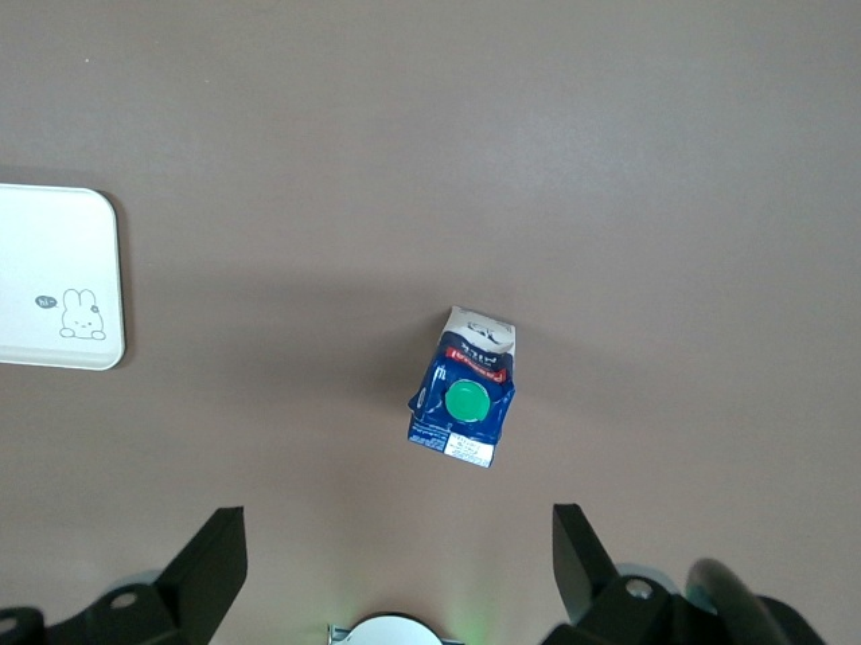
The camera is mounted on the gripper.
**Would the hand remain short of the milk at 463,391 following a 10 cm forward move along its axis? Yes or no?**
Yes.

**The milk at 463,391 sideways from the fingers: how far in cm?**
Right by 3.6 cm.

